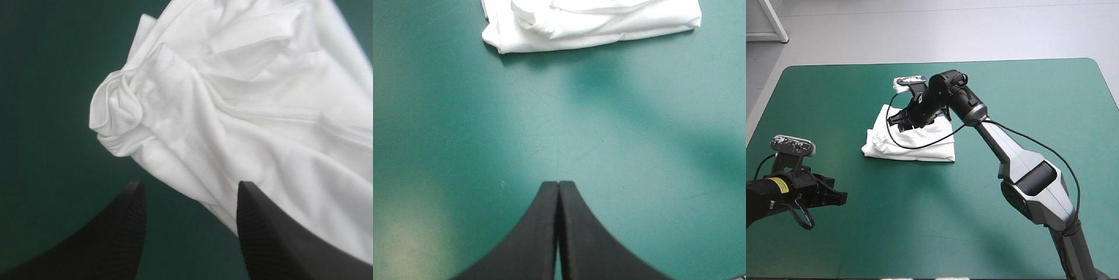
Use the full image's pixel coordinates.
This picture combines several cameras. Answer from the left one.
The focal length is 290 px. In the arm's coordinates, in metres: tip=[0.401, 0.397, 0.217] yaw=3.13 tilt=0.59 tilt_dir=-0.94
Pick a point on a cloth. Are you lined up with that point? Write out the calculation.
Cloth: at (244, 99)
Where the gripper would land: (233, 184)
Offset right in the picture ≈ 0.007 m
Offset up in the picture ≈ 0.062 m
Picture right, in the arm's axes = (cos(yaw), sin(yaw)) = (cos(3.13), sin(3.13)) = (-1.000, 0.012)
Picture up, in the arm's axes = (-sin(yaw), cos(yaw)) = (-0.012, -1.000)
Move = offset right × picture right + offset up × picture up = 0.007 × (-1.000, 0.012) + 0.062 × (-0.012, -1.000) = (-0.008, -0.062) m
Target = tip + move = (0.401, 0.397) + (-0.008, -0.062) = (0.393, 0.335) m
Distance to move = √((-0.008)² + (-0.062)²) = 0.063 m
Lined up (within 0.02 m)? 0.063 ≥ 0.02, so no
